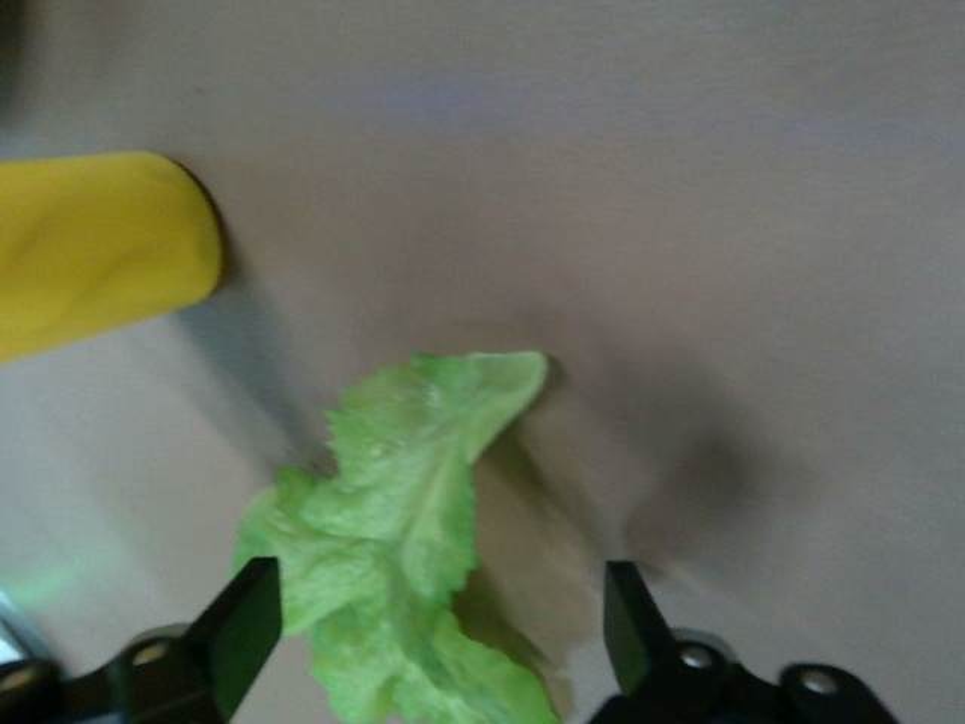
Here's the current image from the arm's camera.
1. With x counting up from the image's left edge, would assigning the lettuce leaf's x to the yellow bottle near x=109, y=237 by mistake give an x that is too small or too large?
too large
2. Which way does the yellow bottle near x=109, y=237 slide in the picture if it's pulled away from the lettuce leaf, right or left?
left
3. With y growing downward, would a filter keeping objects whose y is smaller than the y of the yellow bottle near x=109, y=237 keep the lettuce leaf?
no
